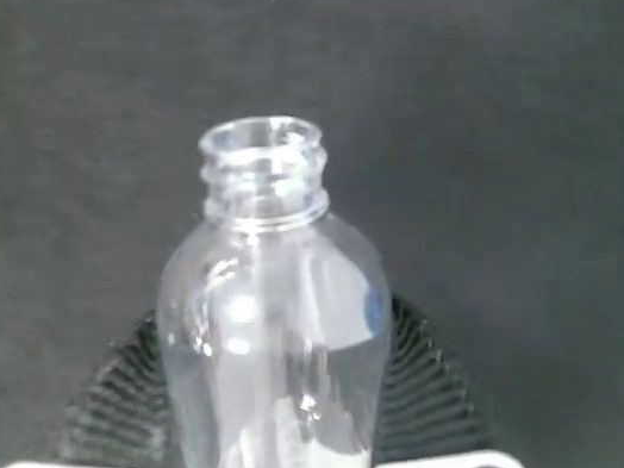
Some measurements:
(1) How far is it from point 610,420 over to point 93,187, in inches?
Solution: Around 8.4 inches, point to point.
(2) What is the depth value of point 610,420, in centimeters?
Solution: Roughly 21.6 centimeters from the viewpoint.
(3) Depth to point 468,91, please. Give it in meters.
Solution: It's 0.186 meters away.
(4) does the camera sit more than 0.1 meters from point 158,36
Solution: yes
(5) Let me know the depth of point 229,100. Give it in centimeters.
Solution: Approximately 17.7 centimeters.
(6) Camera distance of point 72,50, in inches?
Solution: It's roughly 6.7 inches from the lens.
